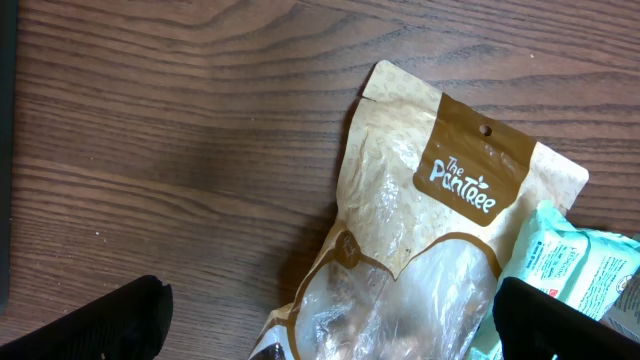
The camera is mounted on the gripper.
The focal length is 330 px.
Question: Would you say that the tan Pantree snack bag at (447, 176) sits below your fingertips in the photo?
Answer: No.

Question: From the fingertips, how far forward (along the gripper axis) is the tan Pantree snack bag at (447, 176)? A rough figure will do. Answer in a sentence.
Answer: Counting only the direction the gripper points, the tan Pantree snack bag is ahead of the jaw tips by 0.09 m.

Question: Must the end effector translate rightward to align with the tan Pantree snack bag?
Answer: Yes.

